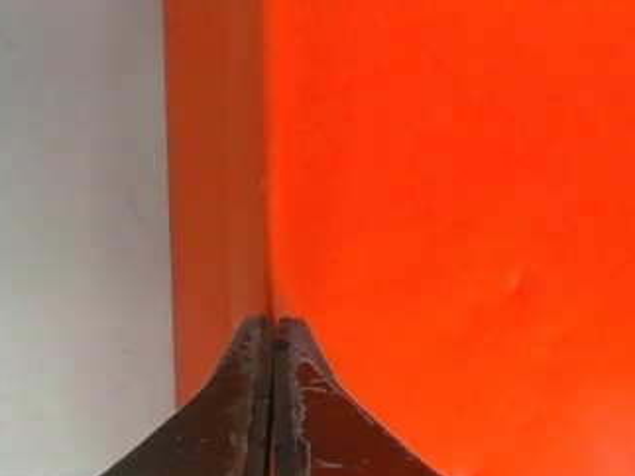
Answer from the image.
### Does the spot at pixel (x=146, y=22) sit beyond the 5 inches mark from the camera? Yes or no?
yes

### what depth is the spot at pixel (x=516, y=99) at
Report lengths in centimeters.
19.1 centimeters

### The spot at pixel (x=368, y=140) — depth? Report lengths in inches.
7.0 inches

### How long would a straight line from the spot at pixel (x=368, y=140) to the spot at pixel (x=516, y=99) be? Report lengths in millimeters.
38 millimeters

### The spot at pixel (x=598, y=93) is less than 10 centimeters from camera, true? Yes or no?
no

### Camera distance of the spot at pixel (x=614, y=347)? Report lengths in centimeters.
20.8 centimeters

